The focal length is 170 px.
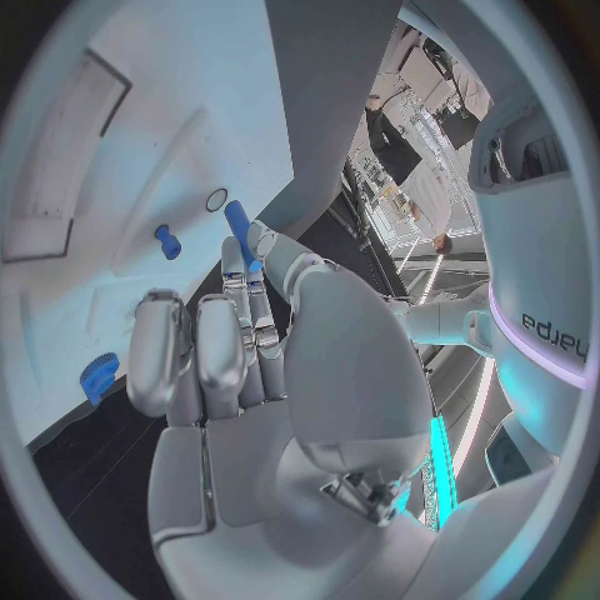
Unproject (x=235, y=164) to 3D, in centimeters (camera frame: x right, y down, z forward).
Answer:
(-5.0, -9.1, 12.0)

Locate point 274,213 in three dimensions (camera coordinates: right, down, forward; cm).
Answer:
(-3.4, -11.8, 27.3)

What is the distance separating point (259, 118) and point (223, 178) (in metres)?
0.049

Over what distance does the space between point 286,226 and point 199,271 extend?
24.4 centimetres

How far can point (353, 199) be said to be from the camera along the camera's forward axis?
60.8 cm

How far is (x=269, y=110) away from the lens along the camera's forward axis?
0.325ft

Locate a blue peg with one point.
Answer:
[239, 231]

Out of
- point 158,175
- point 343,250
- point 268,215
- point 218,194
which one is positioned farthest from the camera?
point 343,250

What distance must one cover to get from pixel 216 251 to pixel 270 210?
102 mm

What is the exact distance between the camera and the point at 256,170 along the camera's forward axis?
150 millimetres

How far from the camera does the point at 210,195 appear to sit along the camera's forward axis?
124mm

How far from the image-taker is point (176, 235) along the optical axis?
0.122m

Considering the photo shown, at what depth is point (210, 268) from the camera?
23.0 centimetres

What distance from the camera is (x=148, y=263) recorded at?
111mm

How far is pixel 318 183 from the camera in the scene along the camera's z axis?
316 millimetres

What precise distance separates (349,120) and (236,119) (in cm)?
19.4

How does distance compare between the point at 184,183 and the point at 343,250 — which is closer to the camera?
the point at 184,183

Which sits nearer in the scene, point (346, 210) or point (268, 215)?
point (268, 215)
